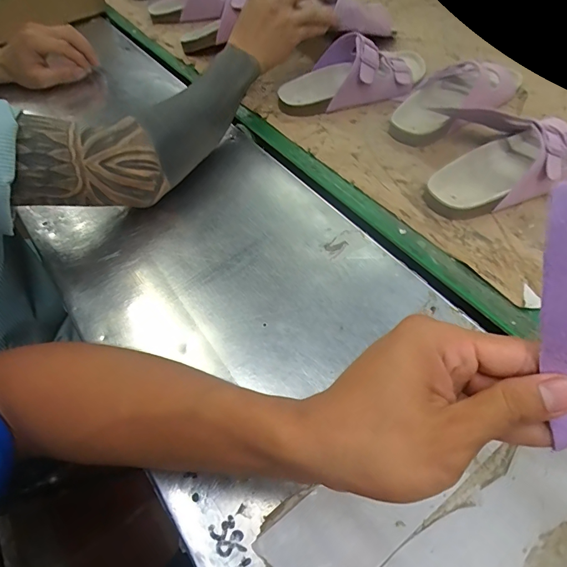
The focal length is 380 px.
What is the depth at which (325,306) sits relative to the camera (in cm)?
36.3

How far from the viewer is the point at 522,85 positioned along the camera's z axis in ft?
1.90

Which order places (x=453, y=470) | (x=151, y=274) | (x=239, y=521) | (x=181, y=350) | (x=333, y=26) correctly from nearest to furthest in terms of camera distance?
1. (x=453, y=470)
2. (x=239, y=521)
3. (x=181, y=350)
4. (x=151, y=274)
5. (x=333, y=26)

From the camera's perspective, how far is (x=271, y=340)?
34.6 cm

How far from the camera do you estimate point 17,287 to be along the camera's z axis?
46.8cm

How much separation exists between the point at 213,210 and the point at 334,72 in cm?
31.5

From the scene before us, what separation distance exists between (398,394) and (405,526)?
0.465ft

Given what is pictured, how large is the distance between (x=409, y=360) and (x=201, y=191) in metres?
0.35

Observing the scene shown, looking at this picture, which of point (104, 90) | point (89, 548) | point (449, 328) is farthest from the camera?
point (89, 548)

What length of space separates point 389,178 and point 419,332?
1.061 ft

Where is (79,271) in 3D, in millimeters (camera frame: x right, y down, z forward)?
(-216, -13, 403)

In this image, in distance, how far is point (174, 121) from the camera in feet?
1.35

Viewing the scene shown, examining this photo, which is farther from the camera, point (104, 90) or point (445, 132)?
point (104, 90)

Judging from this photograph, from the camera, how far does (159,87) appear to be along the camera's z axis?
0.62m

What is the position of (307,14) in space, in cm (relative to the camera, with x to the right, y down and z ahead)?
(3.3, -37.8, 53.4)

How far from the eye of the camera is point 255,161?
0.49 meters

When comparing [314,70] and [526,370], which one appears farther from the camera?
[314,70]

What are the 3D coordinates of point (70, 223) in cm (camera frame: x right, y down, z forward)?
(-24.6, -6.9, 44.0)

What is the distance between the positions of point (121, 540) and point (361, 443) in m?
1.02

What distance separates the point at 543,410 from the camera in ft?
0.58

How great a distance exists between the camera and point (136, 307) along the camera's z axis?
368 mm

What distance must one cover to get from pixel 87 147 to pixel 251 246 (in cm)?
18.4

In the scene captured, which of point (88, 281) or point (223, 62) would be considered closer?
point (88, 281)
